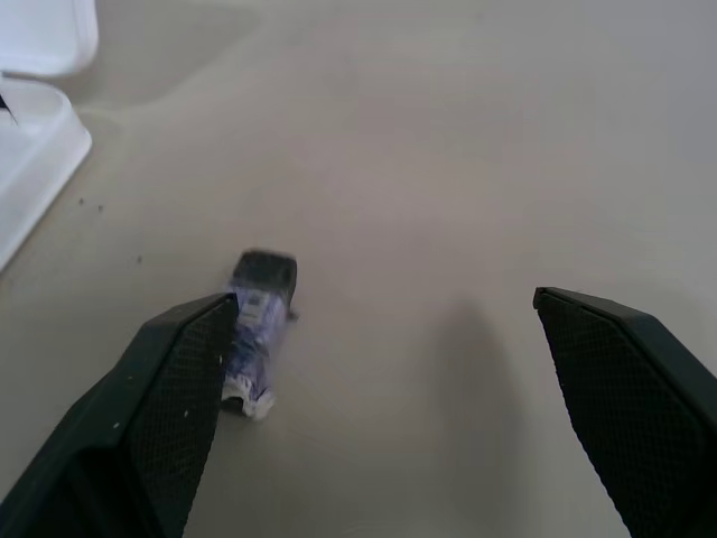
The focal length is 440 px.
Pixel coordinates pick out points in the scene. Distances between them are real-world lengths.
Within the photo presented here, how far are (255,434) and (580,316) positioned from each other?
0.236ft

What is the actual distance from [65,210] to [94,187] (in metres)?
0.011

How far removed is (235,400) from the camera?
10.2 cm

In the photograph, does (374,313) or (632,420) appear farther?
(374,313)

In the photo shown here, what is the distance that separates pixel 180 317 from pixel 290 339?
0.042 meters

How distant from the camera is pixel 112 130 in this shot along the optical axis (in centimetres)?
15.7

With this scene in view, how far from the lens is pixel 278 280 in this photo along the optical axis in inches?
4.44

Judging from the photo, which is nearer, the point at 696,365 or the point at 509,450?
the point at 696,365

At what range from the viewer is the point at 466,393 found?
0.344 feet

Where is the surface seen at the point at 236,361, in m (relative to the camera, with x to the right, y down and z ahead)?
(-0.026, 0.020, 0.097)

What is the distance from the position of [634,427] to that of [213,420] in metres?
0.071

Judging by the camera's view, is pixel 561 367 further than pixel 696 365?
Yes

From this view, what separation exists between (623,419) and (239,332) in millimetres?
77

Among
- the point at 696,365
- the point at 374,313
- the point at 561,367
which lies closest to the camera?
the point at 696,365

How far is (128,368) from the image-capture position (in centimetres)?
6.3

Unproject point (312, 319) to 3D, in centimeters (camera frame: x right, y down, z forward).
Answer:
(-1.1, 1.4, 11.9)

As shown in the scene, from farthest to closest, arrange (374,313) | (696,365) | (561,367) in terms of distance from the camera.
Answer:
1. (374,313)
2. (561,367)
3. (696,365)

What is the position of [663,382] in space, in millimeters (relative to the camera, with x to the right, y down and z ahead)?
(44, 16, 62)

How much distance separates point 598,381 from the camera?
0.250 ft

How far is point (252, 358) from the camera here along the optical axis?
98 mm

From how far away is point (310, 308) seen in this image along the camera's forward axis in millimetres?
121

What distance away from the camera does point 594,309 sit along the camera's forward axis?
8.0 cm
